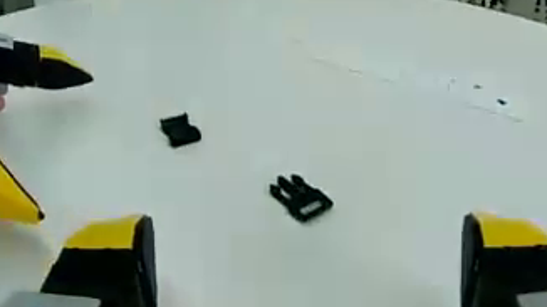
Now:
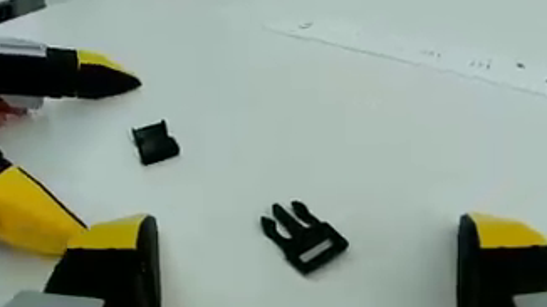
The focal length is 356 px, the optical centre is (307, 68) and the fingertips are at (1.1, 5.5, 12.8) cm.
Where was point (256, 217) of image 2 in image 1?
[263, 185]
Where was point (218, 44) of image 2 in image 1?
[212, 53]
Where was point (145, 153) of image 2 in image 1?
[175, 138]
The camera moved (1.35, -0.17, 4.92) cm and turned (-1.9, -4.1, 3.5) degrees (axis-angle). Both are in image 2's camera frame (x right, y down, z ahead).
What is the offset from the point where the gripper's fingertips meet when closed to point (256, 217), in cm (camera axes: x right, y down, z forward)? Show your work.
Same point in image 1: (263, 185)
Lens distortion: too large to triangulate
Depth: about 12.8 cm
Right of the camera: about -2.0 cm
Down from the camera: about 5.8 cm
From the fingertips = (right, down, depth) - fingertips = (-2.0, 5.8, 12.8) - (1.1, 5.5, 12.8) = (-3.1, 0.3, 0.0) cm
Would the fingertips close on that exact spot? maybe
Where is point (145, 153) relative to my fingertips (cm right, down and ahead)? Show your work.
Same point in image 1: (175, 138)
Lens distortion: too large to triangulate
Depth: about 15.4 cm
Right of the camera: about -7.8 cm
Down from the camera: about 4.1 cm
From the fingertips = (right, down, depth) - fingertips = (-7.8, 4.1, 15.4) - (1.1, 5.5, 12.8) = (-8.9, -1.4, 2.6) cm
Would the fingertips close on that exact spot? no
